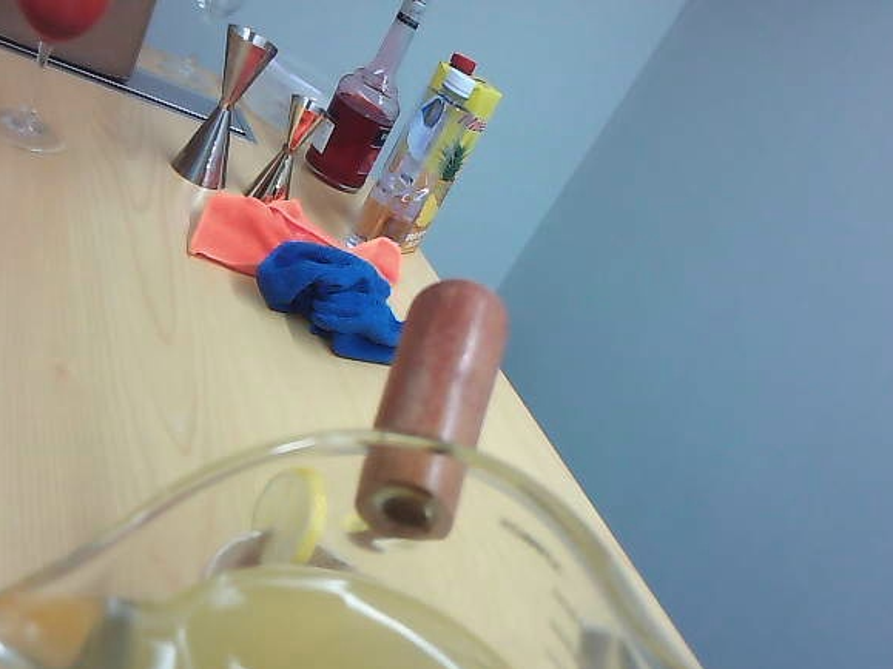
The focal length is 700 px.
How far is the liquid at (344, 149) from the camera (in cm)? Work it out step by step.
Real span ≈ 12.2 cm
Endpoints: (329, 182), (367, 101)
Span in the image = √((367 − 329)² + (182 − 101)²) = 89 px
Distance = focal length × real span ÷ span in the image = 700 × 12.2 ÷ 89 = 96.0 cm
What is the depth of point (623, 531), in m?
2.021
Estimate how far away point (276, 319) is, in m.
0.640
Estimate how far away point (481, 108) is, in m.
0.816
